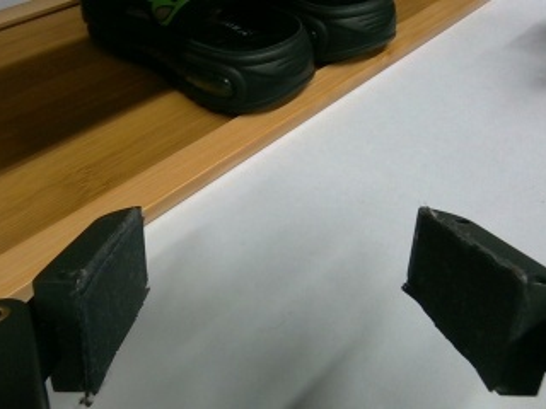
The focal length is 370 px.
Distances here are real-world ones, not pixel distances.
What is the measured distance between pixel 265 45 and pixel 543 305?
0.536 ft

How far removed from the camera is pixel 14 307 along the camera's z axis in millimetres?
60

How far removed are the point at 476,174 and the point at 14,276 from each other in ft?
0.707

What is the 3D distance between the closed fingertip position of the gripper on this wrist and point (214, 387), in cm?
6.1

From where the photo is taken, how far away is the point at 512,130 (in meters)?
0.219

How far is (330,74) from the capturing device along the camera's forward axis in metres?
0.227

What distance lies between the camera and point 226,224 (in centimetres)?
16.7

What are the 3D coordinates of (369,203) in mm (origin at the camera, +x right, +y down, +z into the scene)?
(45, 0, 180)

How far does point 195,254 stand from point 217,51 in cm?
10.1

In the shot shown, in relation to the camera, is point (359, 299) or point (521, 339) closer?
point (521, 339)

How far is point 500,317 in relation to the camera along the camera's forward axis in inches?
2.85

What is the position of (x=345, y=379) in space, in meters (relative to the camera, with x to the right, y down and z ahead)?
(0.025, 0.061, 0.131)

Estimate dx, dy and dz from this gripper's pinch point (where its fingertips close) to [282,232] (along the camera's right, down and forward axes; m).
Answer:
(0.003, 0.005, 0.052)

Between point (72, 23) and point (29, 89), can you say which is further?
point (72, 23)

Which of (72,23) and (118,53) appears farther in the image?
(72,23)

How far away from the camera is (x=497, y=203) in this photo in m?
0.185

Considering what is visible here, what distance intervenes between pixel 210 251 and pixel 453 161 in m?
0.135

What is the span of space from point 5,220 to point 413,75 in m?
0.246

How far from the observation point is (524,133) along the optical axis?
21.8cm

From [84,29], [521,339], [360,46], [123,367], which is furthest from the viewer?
[84,29]

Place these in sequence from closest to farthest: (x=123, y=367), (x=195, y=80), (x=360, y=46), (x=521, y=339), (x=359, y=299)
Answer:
(x=521, y=339) → (x=123, y=367) → (x=359, y=299) → (x=195, y=80) → (x=360, y=46)

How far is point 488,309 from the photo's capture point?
75 millimetres

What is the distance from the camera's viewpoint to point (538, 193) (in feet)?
0.625

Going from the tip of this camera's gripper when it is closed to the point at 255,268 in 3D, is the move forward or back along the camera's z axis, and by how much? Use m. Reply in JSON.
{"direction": "forward", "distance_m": 0.041}

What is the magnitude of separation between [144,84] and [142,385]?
0.168 meters

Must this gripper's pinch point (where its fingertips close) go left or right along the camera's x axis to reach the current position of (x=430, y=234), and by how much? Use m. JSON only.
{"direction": "right", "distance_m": 0.037}

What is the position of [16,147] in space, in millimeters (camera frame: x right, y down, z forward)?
(-132, -29, 179)
